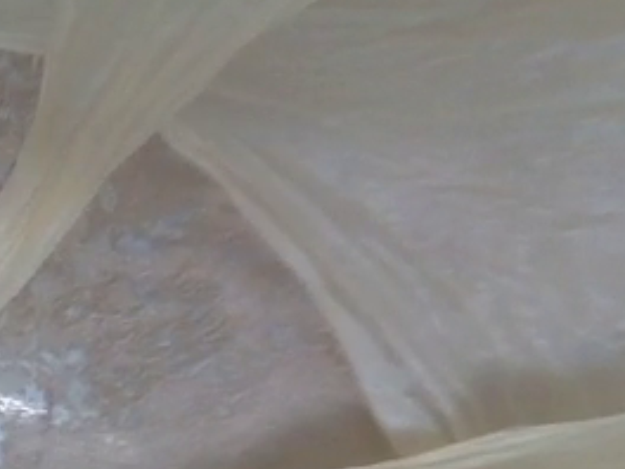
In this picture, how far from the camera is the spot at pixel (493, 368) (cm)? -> Looks like 18.5 cm.
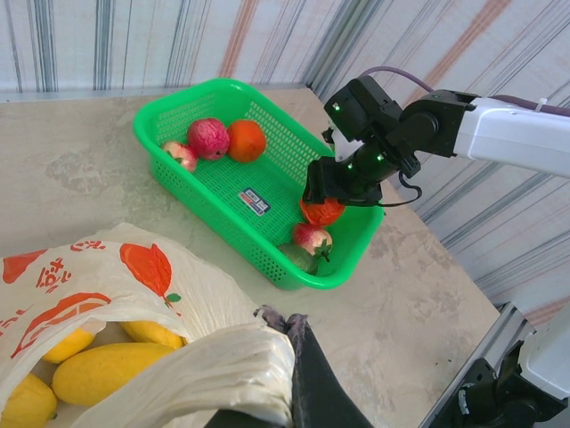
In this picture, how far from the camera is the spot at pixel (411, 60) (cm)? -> Looks like 78.0 cm.
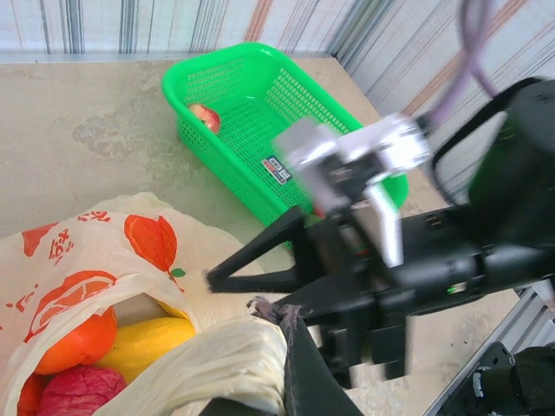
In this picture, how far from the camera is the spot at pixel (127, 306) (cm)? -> Looks like 37.9 cm.
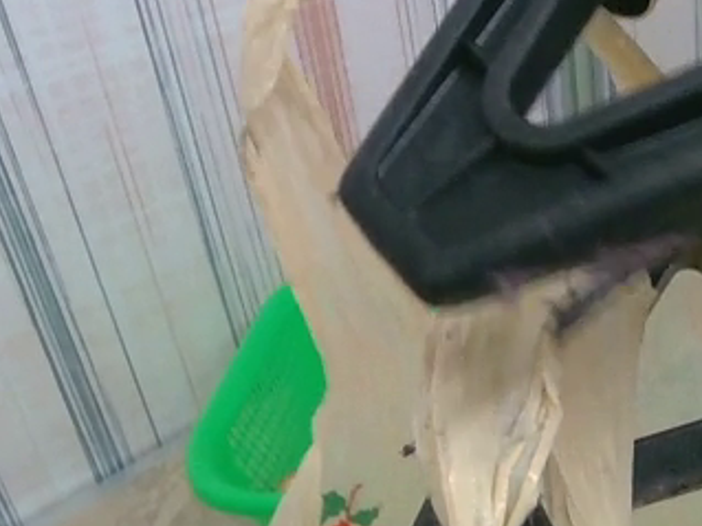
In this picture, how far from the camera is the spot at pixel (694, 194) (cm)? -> Looks like 6.6 cm.
